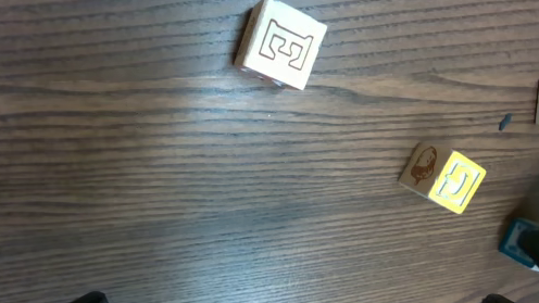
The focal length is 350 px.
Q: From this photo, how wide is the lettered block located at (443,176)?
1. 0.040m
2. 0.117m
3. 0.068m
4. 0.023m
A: 1.
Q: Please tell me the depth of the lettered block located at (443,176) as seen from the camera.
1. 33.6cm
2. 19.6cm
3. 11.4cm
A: 2.
